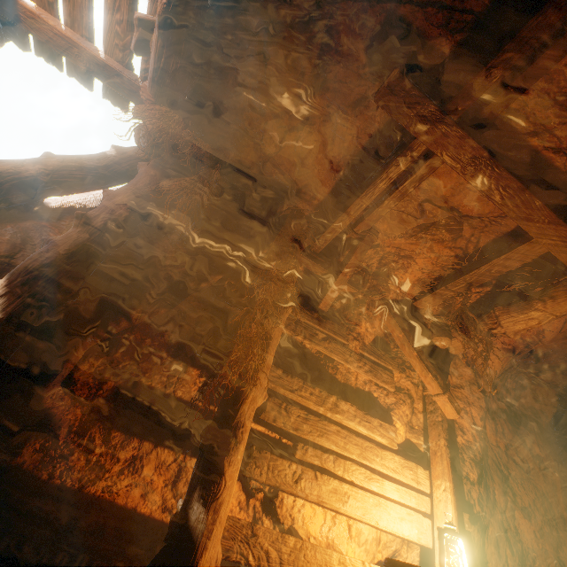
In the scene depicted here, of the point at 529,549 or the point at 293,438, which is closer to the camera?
the point at 293,438

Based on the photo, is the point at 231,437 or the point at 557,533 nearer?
the point at 231,437

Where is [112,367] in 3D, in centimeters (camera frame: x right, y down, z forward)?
(-162, 79, 268)

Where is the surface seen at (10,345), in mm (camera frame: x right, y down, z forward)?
(-1988, 454, 2062)

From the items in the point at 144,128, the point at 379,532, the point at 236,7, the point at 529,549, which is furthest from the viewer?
the point at 529,549

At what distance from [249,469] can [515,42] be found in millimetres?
4037

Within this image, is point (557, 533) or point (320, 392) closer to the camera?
point (320, 392)

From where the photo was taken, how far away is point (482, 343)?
3.81m

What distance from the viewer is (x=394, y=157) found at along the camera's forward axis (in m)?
2.96

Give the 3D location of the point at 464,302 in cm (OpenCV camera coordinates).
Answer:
(260, 27, 407)

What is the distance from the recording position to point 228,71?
2963mm

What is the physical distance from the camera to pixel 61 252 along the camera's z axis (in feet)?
7.79

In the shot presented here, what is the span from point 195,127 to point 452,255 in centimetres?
375

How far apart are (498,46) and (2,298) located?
13.9ft

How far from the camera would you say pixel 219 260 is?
3.61m

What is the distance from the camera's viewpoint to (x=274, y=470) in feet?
8.56

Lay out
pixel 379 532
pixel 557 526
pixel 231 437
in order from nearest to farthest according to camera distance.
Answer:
1. pixel 231 437
2. pixel 379 532
3. pixel 557 526

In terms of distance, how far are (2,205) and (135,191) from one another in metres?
1.17

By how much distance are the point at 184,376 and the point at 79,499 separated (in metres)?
1.17

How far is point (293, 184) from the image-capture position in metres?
3.79

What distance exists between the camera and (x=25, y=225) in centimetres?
278

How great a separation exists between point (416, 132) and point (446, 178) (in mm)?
905

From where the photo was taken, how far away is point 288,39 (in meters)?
2.67
